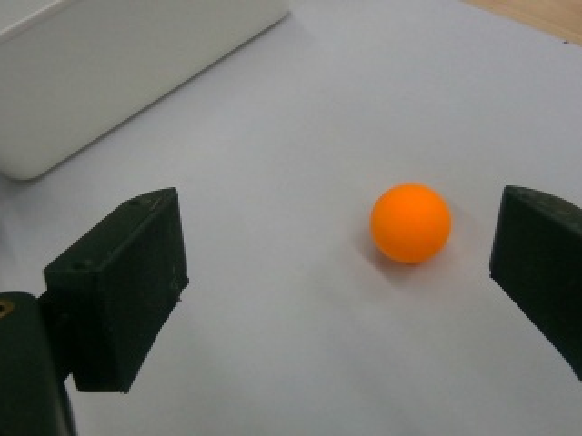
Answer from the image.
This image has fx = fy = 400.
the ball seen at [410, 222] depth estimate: 18.9cm
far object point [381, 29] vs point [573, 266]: Point [381, 29]
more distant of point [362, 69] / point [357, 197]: Point [362, 69]
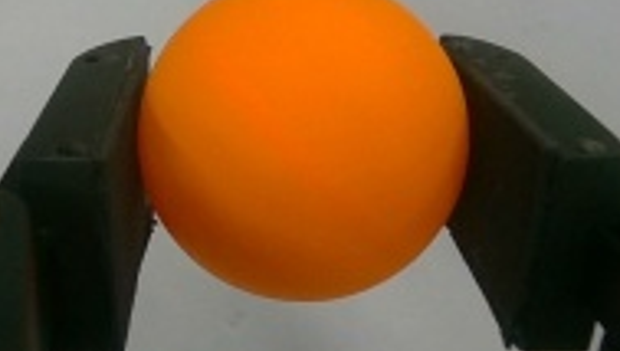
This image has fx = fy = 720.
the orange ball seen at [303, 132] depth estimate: 7.4cm
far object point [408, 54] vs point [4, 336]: Point [408, 54]
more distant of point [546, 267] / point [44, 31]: Point [44, 31]
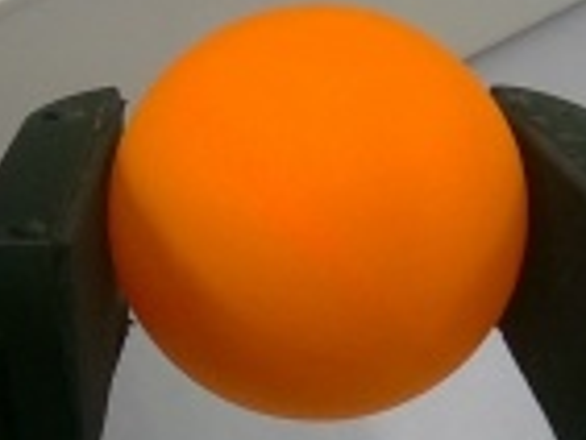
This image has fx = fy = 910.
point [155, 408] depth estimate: 21.5cm
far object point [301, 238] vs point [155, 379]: Point [155, 379]
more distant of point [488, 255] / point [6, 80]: Point [6, 80]
